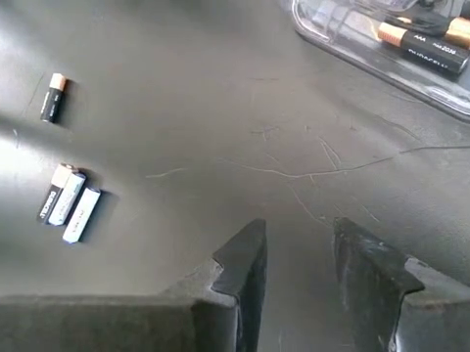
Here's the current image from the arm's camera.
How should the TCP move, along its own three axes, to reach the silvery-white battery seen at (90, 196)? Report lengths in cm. 13.7 left / 3.8 down / 11.6 forward
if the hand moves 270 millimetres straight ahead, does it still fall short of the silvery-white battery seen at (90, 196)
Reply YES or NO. NO
